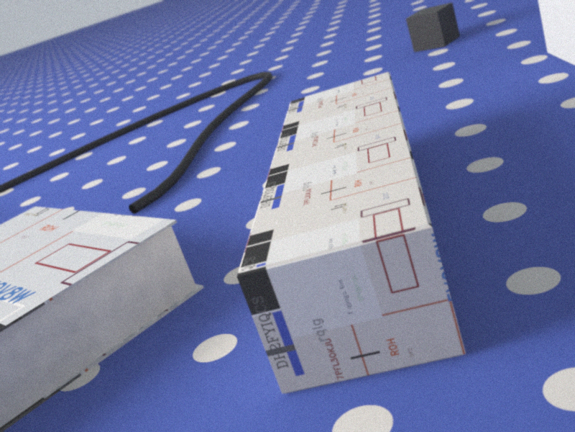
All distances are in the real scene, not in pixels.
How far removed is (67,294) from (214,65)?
65.5 centimetres

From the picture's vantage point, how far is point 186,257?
305mm

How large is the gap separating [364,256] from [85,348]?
0.12 metres

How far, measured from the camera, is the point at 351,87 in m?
0.33

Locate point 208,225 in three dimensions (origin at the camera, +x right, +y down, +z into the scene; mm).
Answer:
(-38, 4, 334)

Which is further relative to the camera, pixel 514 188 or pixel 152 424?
pixel 514 188

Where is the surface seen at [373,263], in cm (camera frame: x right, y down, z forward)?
(2.1, 1.2, 17.2)

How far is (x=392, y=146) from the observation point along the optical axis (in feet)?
0.75

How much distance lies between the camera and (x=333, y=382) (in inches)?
7.36

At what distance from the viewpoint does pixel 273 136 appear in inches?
17.64

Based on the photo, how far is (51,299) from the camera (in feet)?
0.75

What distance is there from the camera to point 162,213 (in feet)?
1.23

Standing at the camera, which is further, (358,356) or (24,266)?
(24,266)

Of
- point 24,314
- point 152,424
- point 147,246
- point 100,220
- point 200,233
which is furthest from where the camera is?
point 200,233

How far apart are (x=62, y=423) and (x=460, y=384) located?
12.0 centimetres

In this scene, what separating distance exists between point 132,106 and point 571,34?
19.82 inches

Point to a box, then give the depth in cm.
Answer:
[346, 246], 17.1 cm

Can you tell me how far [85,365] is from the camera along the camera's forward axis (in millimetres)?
239
